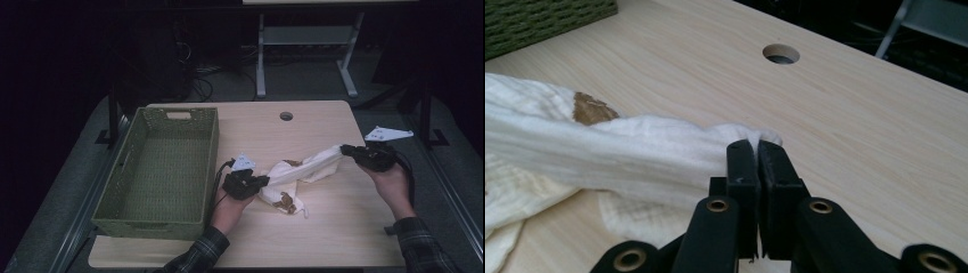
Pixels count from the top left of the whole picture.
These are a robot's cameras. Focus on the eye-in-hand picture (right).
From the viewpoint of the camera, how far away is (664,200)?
0.512ft

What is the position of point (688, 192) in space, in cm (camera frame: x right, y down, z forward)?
(-2.0, 3.0, 14.6)

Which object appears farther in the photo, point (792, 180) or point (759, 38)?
point (759, 38)

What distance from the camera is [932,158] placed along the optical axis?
251 mm

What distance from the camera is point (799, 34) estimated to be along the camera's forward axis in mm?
393

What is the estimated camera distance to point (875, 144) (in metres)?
0.260

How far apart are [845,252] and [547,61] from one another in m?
0.380

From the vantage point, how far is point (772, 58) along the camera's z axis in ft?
1.215

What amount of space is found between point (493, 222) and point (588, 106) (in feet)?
0.334

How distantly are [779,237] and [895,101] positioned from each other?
0.961 ft

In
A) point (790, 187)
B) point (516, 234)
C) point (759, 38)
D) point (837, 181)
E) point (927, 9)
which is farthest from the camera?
point (927, 9)

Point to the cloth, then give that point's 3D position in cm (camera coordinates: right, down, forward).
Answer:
[617,147], at (-5.0, 0.5, 12.4)

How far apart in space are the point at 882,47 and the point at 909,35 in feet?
0.953

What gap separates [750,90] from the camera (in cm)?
30.4

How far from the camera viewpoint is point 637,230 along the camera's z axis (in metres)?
0.179

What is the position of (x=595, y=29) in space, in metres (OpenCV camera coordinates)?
(-0.184, -0.150, 0.380)

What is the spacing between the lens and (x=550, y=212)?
0.202 metres

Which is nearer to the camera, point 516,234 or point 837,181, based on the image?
point 516,234
